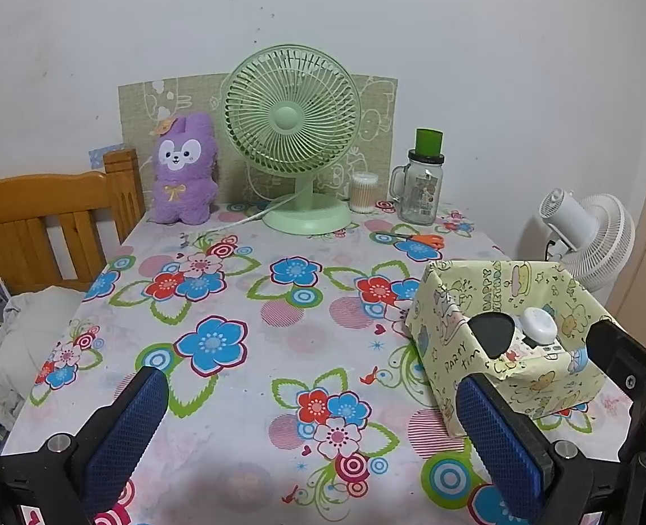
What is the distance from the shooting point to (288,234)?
61.0 centimetres

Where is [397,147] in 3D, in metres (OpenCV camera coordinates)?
(0.166, -0.255, 0.733)

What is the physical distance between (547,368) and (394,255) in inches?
14.06

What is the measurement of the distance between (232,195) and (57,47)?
0.56m

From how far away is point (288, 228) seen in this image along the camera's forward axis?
617 mm

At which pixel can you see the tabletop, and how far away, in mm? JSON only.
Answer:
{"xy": [250, 447], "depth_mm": 260}

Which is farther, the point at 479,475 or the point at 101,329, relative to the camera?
the point at 101,329

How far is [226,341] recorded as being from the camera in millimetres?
372

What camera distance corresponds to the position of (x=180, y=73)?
0.59 meters

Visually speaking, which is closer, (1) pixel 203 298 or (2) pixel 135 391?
(2) pixel 135 391

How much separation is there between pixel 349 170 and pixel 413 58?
29.2 cm

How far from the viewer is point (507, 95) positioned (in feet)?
2.25

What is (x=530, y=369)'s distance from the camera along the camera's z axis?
0.709ft

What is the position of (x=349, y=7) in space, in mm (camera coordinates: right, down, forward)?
(59, -515, 564)

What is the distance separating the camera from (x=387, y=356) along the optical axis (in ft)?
1.19

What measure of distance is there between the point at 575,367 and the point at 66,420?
0.47 meters

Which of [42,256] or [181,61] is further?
[42,256]

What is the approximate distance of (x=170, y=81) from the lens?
0.59m
